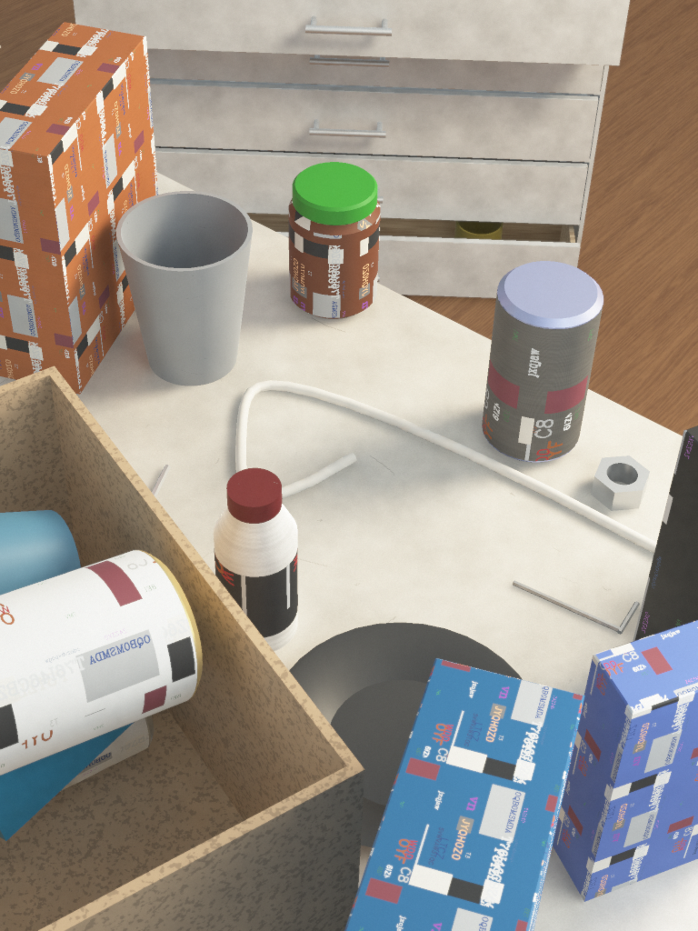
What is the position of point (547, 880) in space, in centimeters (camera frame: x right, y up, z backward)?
(10.3, -21.5, -78.7)

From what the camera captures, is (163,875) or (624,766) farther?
(624,766)

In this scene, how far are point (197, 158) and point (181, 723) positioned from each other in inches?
66.52

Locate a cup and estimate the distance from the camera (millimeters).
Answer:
(187, 299), 989 millimeters

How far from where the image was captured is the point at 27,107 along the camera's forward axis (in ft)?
3.117

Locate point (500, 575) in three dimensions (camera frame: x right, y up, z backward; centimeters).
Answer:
(9.3, -6.8, -93.6)

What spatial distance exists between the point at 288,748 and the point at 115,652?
0.308 feet

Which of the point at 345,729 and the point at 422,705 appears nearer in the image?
the point at 422,705

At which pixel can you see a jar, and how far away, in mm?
[334, 240], 1054 mm

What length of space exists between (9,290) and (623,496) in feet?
1.380

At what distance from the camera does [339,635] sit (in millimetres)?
880

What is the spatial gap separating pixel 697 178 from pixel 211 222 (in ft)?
6.375

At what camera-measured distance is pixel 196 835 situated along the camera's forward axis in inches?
31.41

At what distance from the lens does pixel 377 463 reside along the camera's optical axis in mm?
1004

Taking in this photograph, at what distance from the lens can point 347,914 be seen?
70.9 centimetres

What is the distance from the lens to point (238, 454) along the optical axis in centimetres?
99.8

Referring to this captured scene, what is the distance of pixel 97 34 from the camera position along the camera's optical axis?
101.7 cm

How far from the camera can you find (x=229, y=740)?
77.0 cm

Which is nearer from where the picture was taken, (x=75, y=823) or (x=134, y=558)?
(x=134, y=558)
